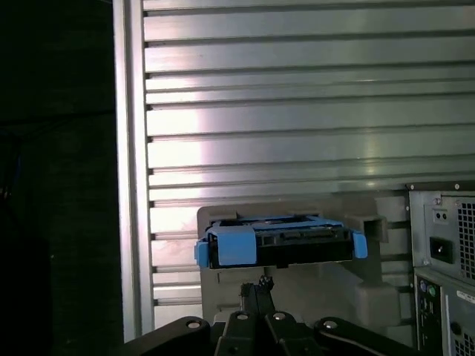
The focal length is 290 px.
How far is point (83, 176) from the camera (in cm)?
115.2
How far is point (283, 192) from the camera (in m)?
0.360
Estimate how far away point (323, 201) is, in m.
0.355
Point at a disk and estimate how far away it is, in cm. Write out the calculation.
Location: (278, 245)
Edge pixels: (196, 246), (365, 237)
Size in pixels = √((365 − 196)² + (246 − 237)²) = 169 px
Physical size ≈ 11.3 cm
Depth = focal length × physical size ÷ size in pixels = 290 × 11.3 ÷ 169 = 19.4 cm
